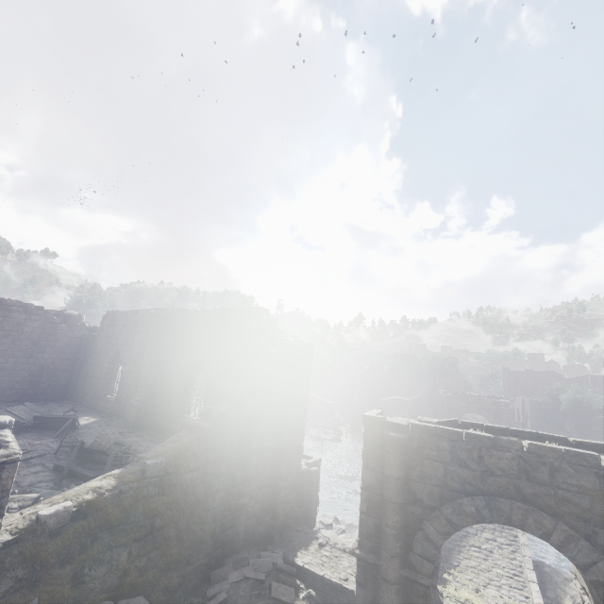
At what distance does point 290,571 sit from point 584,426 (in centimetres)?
4206

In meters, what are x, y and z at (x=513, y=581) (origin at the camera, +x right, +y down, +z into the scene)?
(9.55, 12.61, 13.61)

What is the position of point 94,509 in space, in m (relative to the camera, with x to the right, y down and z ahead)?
(-4.46, 4.46, 6.50)

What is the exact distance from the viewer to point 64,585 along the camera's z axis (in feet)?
19.5

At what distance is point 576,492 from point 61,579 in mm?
11182

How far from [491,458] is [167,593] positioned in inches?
356

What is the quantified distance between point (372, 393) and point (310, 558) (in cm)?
4116

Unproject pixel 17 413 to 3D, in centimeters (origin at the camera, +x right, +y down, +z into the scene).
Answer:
(-1417, 557, 1504)

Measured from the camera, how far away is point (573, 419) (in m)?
34.8

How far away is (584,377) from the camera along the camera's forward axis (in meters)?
72.2

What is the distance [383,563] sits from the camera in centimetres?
822

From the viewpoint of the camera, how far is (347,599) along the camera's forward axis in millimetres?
8820

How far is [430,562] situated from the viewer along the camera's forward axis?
25.8ft

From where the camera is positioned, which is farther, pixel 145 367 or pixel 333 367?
pixel 333 367

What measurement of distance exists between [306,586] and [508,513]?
249 inches

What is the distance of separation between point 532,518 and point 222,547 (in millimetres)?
8709

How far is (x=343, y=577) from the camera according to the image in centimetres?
939

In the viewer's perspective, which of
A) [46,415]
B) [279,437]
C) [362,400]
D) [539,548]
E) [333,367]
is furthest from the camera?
[333,367]

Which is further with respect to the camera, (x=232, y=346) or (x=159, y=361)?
(x=159, y=361)

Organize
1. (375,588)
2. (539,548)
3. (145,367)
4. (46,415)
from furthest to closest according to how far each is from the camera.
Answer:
(539,548), (145,367), (46,415), (375,588)

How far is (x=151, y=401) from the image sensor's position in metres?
17.3

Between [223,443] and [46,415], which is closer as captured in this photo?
[223,443]

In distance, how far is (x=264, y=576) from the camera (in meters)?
8.69
